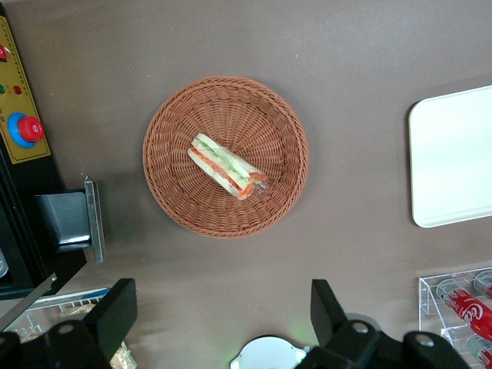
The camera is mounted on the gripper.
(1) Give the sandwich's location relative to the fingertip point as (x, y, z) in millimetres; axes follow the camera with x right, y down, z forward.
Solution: (-19, -88, 323)
